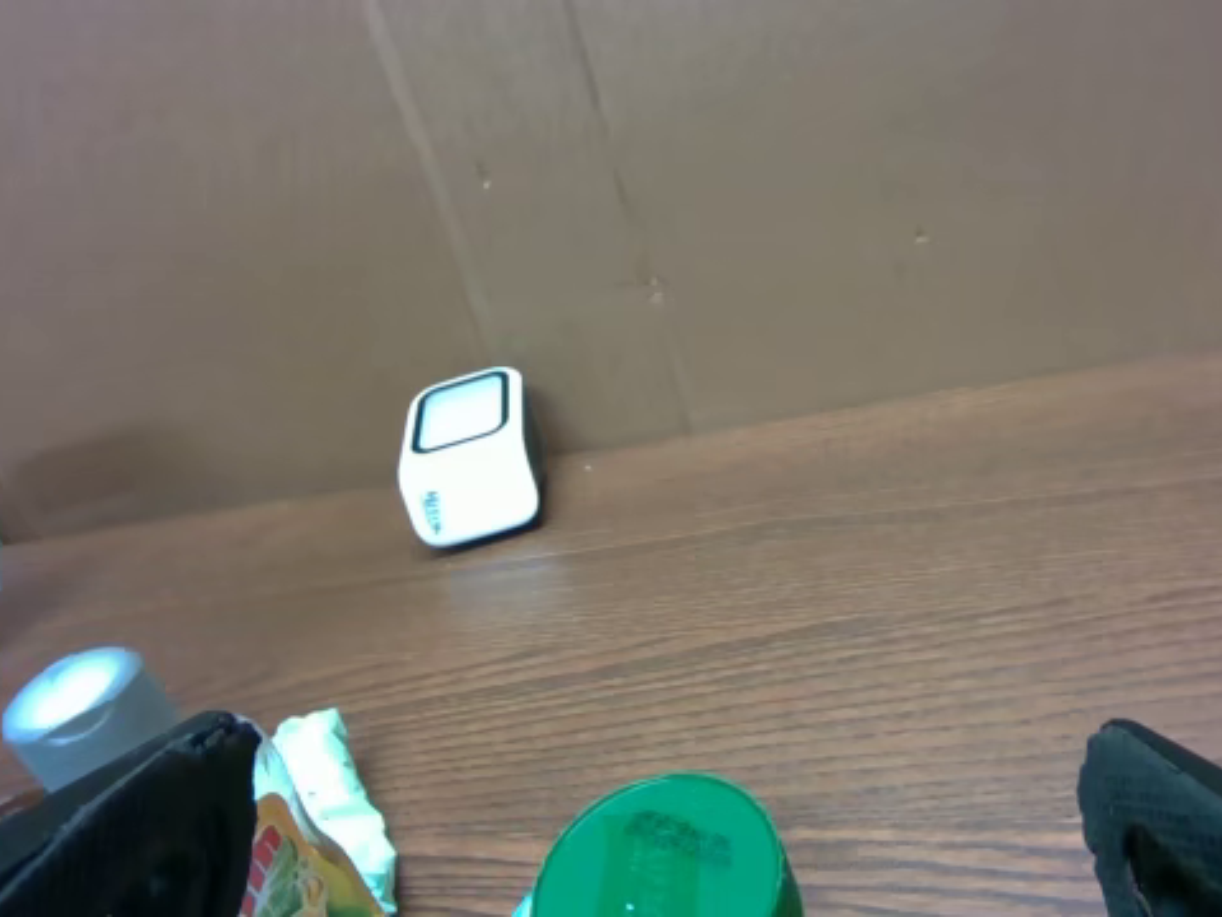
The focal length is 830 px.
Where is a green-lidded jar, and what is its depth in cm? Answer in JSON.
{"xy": [670, 852], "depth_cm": 20.9}
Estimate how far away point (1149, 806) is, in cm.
8.1
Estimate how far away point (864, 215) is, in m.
0.56
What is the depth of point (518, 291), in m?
0.64
